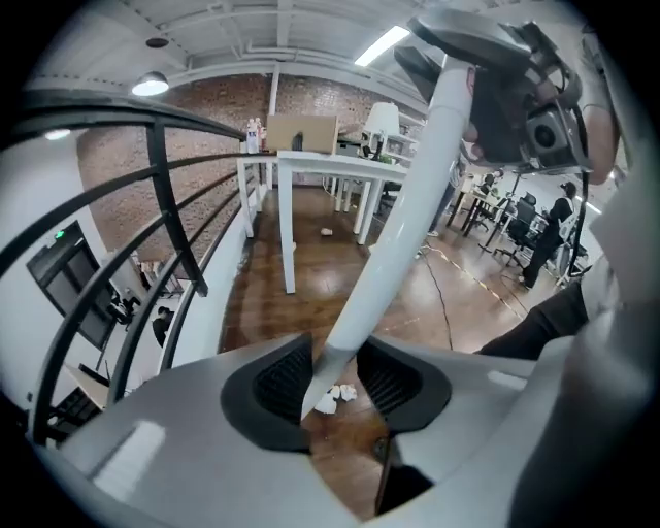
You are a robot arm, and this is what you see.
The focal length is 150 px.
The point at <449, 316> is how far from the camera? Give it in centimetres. 92.0 cm
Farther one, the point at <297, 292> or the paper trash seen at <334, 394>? the point at <297, 292>
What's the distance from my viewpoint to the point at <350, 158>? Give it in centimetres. 53.3 cm
